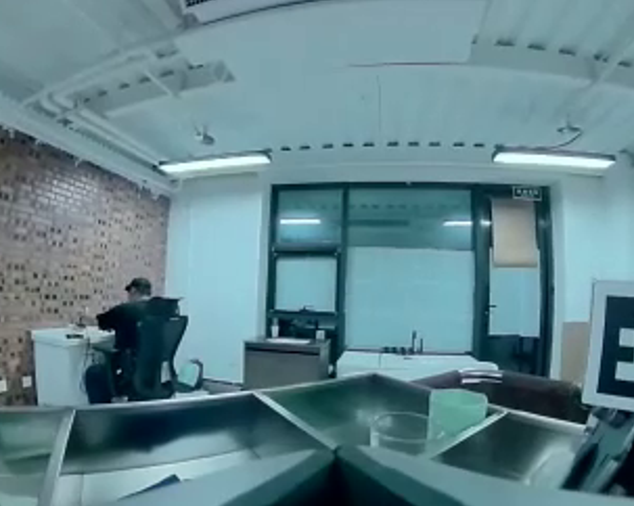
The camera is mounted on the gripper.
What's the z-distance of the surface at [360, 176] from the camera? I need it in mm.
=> 4756 mm
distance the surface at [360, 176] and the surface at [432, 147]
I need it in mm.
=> 1129 mm
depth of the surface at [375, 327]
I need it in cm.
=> 444.4 cm
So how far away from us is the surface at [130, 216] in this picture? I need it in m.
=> 4.319 m
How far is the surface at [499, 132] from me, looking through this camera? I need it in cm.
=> 349.7 cm
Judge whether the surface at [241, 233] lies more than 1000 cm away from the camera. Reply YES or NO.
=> NO
